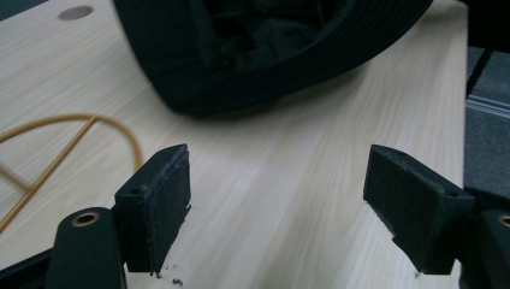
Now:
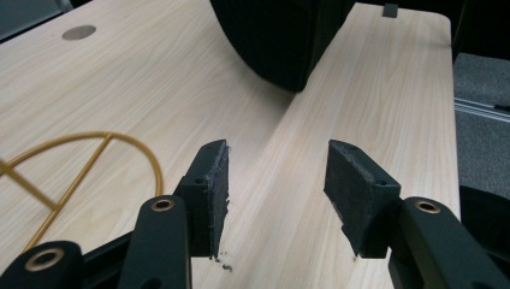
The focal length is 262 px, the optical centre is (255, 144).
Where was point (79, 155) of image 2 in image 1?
[60, 138]
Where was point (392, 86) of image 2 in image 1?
[398, 75]
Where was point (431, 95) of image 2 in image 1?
[439, 87]
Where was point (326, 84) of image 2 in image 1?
hidden
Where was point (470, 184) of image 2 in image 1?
[482, 186]
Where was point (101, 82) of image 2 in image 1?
[92, 63]
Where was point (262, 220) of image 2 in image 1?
[243, 214]
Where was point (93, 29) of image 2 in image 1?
[89, 10]
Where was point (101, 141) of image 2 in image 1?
[84, 124]
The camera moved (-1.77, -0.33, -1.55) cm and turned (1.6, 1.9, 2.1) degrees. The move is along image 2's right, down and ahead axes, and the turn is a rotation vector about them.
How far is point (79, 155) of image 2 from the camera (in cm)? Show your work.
In image 1: (60, 138)
Lens distortion: small
Corrected for the turn = (60, 138) rotated by (-1.6, -1.9, -2.1) degrees = (46, 153)
Parallax in x = 46 - 79 = -33 px
Pixels from centre = 46 - 255 = -209 px
Depth = (focal length * move right - pixels from centre * move ahead) / parallax = (262 * (-1.77) - (-209) * (-1.55)) / (-33) = (-463.74 - 323.95) / (-33) = -787.69 / (-33) = 23.9 cm
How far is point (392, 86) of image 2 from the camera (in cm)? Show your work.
In image 1: (398, 75)
Lens distortion: small
Corrected for the turn = (398, 75) rotated by (-1.6, -1.9, -2.1) degrees = (384, 79)
Parallax in x = 384 - 392 = -8 px, too small to triangulate
Estimated depth ~ 29.1 cm
